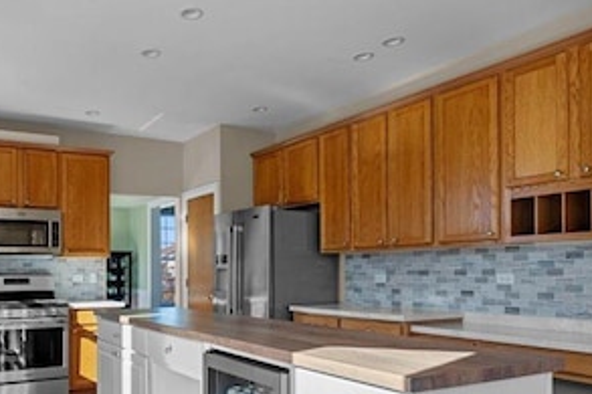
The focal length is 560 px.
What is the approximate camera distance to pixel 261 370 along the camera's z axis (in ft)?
6.18

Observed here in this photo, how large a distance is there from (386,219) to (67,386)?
3008 mm

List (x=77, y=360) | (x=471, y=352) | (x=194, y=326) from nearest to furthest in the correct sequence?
(x=471, y=352) < (x=194, y=326) < (x=77, y=360)

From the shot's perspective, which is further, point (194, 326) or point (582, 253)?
point (582, 253)

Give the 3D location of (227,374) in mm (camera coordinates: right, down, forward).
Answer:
(-275, 715, 2160)

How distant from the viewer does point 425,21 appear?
12.5ft

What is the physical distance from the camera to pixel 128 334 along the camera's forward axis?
291 cm

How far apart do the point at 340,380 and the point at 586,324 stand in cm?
242

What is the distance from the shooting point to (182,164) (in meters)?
6.41

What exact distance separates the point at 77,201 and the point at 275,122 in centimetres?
215

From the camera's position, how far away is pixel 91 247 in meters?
5.14

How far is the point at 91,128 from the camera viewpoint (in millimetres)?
5699

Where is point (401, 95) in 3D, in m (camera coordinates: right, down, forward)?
(0.77, -0.77, 4.95)

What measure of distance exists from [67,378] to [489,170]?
11.9 feet

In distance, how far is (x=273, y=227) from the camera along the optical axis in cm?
483

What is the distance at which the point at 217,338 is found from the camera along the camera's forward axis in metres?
2.11

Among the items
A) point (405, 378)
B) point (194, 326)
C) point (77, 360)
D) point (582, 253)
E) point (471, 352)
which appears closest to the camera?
point (405, 378)

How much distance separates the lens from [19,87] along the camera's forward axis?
4.32 m

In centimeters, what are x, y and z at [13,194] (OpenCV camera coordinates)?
(-257, -4, 470)

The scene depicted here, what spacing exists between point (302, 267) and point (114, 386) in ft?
7.32

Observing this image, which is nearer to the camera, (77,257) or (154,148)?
(77,257)

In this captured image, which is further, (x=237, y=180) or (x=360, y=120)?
(x=237, y=180)

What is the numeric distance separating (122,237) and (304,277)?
489cm
